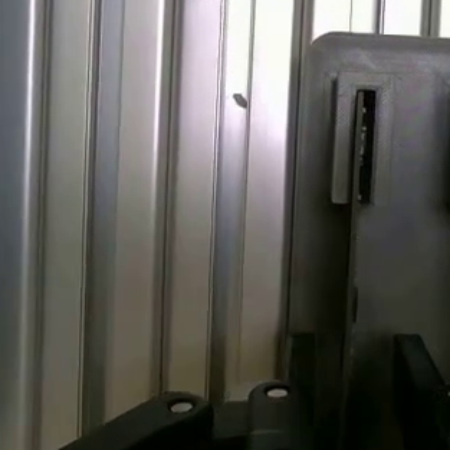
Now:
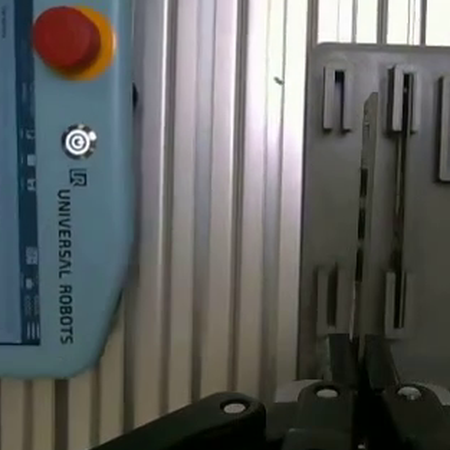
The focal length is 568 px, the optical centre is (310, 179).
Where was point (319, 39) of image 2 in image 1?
[319, 26]
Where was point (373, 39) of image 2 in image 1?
[418, 28]
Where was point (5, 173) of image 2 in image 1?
out of view
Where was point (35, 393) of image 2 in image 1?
out of view
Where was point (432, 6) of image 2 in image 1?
out of view
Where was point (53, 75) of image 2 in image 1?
out of view
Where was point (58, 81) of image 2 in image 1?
out of view
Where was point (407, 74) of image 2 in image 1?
out of view
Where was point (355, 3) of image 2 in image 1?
out of view
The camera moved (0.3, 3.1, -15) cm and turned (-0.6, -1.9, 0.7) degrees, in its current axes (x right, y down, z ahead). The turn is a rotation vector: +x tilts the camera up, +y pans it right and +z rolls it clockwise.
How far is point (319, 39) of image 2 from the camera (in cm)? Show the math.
Match in image 1: (319, 26)
Lens distortion: small
With the camera's turn undone = (319, 26) rotated by (0.6, 1.9, -0.7) degrees = (336, 19)
Shift in y = 19 − 39 = -20 px
Pixels from centre = 19 − 179 = -160 px
Depth = (focal length × move down − pixels from centre × move ahead) / shift = (568 × 3.1 − (-160) × (-15)) / (-20) = (1760.8 − 2400) / (-20) = -639.2 / (-20) = 32.0 cm
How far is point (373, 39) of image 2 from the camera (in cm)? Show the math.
Match in image 1: (418, 28)
Lens distortion: small
With the camera's turn undone = (418, 28) rotated by (0.6, 1.9, -0.7) degrees = (436, 19)
Shift in x = 436 − 373 = 63 px
Pixels from centre = 436 − 310 = 126 px
Depth = (focal length × move right − pixels from centre × move ahead) / shift = (568 × 0.3 − 126 × (-15)) / 63 = (170.4 − (-1890)) / 63 = 2060.4 / 63 = 32.7 cm
